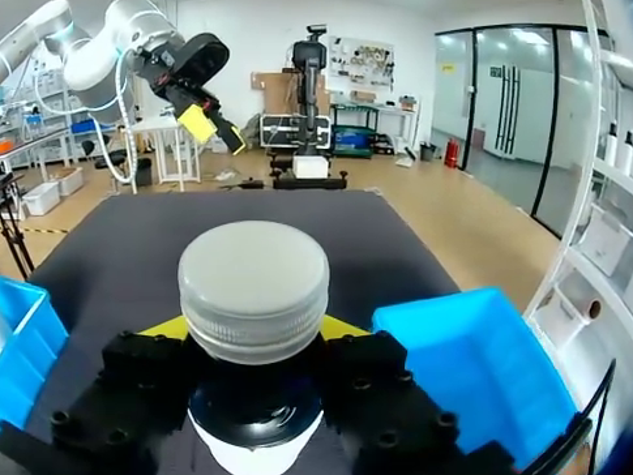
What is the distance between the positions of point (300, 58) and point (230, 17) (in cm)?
221.1

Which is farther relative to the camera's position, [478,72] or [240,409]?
[478,72]

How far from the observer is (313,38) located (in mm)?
2015

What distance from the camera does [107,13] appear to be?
0.254 meters

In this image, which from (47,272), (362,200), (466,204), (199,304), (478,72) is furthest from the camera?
(478,72)

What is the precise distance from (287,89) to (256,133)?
2.749ft

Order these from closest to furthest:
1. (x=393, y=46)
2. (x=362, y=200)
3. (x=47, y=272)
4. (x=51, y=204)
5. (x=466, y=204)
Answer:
(x=47, y=272)
(x=362, y=200)
(x=51, y=204)
(x=466, y=204)
(x=393, y=46)

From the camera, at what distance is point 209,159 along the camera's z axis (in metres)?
3.404

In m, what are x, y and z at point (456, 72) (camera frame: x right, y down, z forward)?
(2.488, -2.619, 3.582)

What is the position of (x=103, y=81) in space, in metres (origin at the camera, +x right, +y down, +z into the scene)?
(-0.334, -0.253, 0.293)

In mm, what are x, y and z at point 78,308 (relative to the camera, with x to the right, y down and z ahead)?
(-300, 103, 251)

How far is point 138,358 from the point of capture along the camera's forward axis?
0.064m

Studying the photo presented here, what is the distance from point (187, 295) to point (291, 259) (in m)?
0.032

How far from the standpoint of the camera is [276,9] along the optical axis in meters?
3.076

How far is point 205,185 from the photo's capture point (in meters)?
2.626

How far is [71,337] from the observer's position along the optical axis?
21.2 centimetres

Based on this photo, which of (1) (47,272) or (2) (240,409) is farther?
(1) (47,272)

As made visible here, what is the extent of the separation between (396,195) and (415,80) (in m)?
2.778

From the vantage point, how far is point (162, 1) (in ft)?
7.969

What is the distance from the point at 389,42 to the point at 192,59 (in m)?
4.728

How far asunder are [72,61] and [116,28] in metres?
0.097

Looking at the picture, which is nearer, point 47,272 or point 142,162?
point 47,272

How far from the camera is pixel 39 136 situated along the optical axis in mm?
1662
